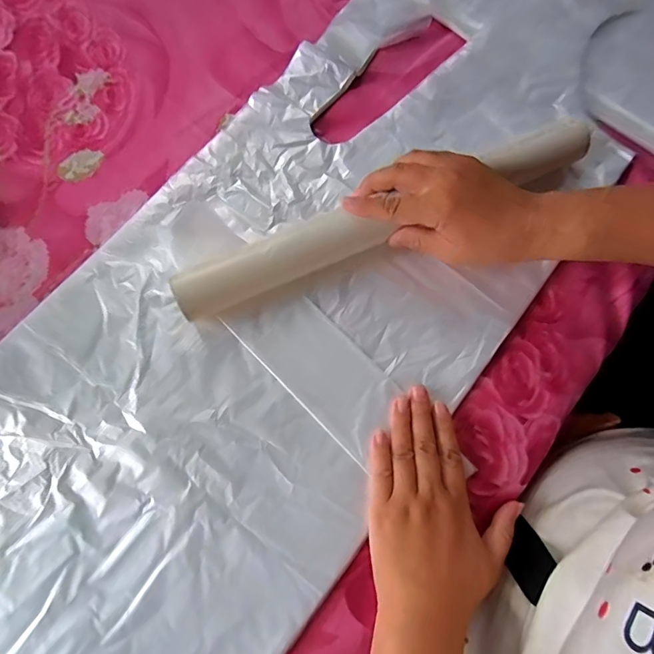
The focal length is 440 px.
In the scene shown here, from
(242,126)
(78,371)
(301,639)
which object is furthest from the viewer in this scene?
(242,126)

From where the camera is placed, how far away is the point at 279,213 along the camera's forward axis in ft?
1.239

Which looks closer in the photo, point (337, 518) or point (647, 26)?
point (337, 518)

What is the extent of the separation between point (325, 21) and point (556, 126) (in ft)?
0.824

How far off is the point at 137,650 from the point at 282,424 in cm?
17.1

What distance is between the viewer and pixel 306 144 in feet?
1.300

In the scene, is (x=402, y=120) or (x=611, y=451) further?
(x=402, y=120)

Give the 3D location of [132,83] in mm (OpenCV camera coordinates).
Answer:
(-183, -229, 416)

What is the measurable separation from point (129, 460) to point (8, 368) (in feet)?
0.392

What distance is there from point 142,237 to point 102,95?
0.524ft

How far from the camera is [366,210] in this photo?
1.084ft

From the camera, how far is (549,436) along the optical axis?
34.1 centimetres

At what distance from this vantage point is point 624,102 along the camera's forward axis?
1.335 ft

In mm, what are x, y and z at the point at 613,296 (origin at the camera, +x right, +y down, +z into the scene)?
(241, -25, 371)

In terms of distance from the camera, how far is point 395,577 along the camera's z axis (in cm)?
28.0

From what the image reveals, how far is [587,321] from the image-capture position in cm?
36.4

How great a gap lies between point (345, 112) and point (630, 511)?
390mm

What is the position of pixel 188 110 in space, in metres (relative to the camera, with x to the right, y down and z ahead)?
(-0.128, -0.200, 0.408)

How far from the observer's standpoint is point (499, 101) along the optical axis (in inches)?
16.05

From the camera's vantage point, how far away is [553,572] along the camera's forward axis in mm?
289

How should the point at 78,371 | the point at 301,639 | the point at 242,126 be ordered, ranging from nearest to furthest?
1. the point at 301,639
2. the point at 78,371
3. the point at 242,126

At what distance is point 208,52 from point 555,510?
498 millimetres

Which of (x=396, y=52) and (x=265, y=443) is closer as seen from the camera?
(x=265, y=443)
